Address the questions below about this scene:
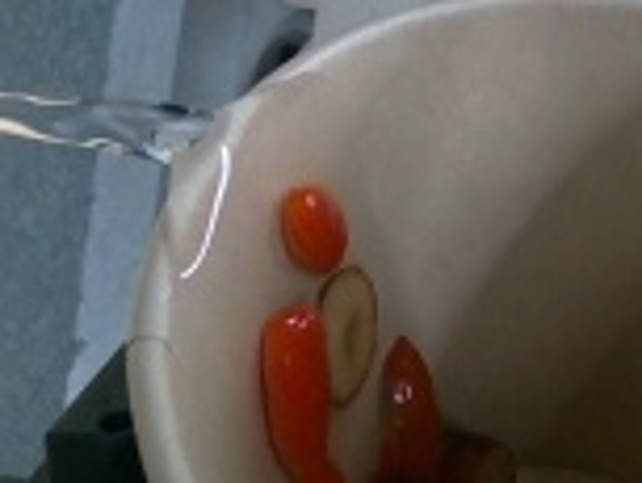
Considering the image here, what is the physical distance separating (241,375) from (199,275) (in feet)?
0.039

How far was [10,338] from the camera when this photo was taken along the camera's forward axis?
4.820ft

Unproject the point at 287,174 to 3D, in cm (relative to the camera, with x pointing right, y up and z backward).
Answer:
(-0.3, 0.6, -9.0)

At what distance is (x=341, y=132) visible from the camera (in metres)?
0.093

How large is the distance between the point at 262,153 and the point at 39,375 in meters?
1.530

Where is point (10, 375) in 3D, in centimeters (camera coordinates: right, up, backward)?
(-46.4, -20.7, -147.9)

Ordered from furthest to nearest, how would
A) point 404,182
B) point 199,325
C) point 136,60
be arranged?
point 136,60 > point 404,182 > point 199,325

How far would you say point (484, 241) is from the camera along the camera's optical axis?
11.8cm

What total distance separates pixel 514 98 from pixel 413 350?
0.127 feet

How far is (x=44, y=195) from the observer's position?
149.1 centimetres

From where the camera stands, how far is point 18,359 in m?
1.487

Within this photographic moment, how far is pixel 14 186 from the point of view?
1.436 metres

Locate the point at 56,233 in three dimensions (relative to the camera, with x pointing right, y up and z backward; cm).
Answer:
(-40.8, 1.2, -152.8)

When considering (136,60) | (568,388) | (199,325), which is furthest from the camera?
(136,60)

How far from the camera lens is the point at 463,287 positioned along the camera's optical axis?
0.122 meters

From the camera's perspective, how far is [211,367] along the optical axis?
0.081 m

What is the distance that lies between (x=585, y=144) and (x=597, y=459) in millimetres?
62

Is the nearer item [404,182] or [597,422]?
[404,182]

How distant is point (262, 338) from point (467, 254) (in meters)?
0.039

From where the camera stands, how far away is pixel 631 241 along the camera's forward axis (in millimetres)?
115

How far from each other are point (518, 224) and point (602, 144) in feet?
0.053

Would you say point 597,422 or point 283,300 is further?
point 597,422

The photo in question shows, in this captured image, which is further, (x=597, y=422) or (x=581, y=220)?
(x=597, y=422)
